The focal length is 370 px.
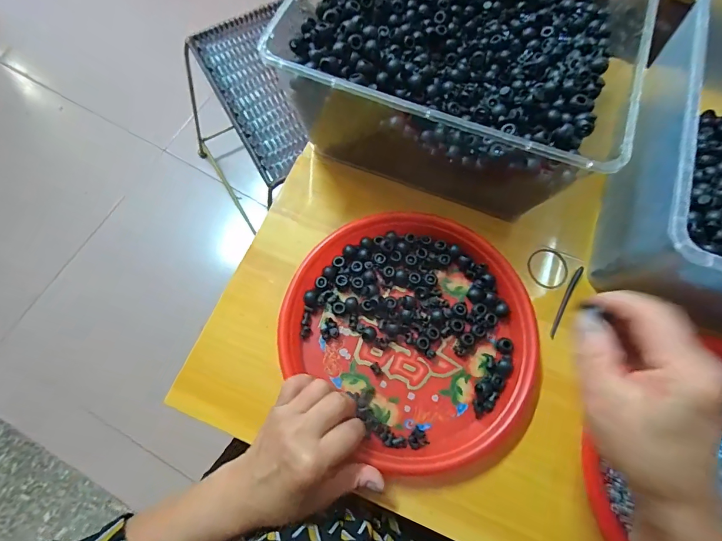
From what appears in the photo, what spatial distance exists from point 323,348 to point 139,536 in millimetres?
198

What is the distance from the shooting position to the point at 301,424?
0.29 m

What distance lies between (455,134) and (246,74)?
54.7 cm

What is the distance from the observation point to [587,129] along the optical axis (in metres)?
0.33

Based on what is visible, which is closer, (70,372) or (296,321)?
(296,321)

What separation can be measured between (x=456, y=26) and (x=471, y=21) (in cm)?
2.3

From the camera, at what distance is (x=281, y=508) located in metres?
0.27

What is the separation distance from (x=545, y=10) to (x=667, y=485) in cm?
44.4

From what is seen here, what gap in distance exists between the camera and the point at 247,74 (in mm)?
712

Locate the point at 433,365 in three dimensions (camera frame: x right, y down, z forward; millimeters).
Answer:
(70, 92, 362)

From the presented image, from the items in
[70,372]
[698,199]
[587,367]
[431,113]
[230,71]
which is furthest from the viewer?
[70,372]

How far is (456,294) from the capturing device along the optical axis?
385 mm

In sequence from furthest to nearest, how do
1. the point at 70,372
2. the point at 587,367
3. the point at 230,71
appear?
1. the point at 70,372
2. the point at 230,71
3. the point at 587,367

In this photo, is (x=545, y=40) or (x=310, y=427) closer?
(x=310, y=427)

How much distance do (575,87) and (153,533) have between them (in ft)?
1.66

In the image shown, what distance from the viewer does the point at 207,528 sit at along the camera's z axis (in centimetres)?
27.5

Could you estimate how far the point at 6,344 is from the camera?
0.91m

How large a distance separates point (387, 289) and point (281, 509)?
21.1 cm

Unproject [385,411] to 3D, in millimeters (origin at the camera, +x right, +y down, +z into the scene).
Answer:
(23, 133, 350)

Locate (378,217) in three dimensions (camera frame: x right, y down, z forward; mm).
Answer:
(18, -55, 387)

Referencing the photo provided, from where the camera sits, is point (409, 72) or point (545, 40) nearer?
point (409, 72)

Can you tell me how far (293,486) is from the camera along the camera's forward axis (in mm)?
266

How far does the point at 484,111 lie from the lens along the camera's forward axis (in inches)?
13.28
